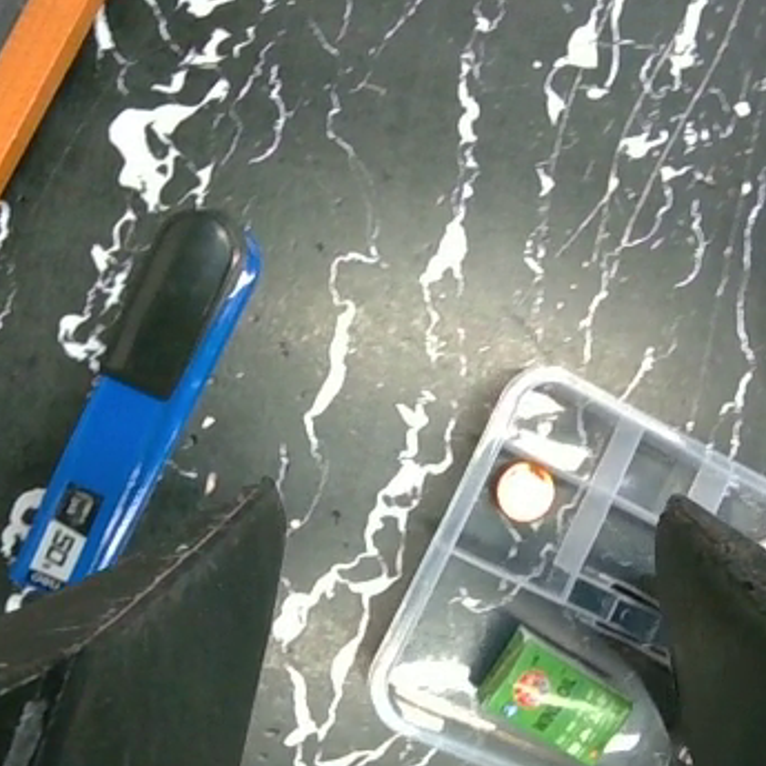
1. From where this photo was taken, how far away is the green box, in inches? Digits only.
13.8
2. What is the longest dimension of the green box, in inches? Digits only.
2.3
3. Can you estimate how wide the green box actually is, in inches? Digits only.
1.3
